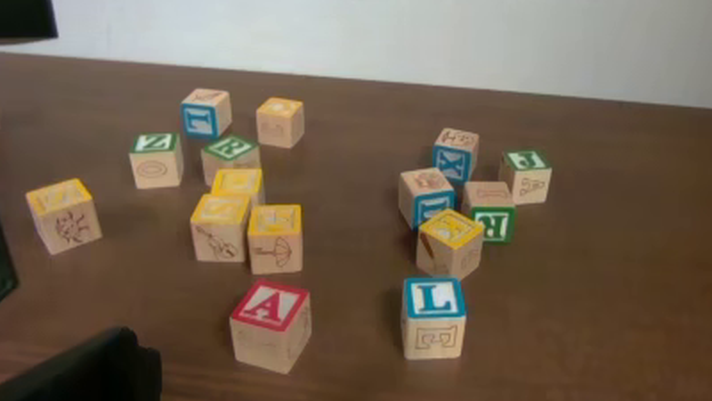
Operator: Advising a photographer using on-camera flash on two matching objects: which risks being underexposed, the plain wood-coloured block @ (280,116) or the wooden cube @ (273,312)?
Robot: the plain wood-coloured block
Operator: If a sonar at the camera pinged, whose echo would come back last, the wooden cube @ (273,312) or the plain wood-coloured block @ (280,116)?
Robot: the plain wood-coloured block
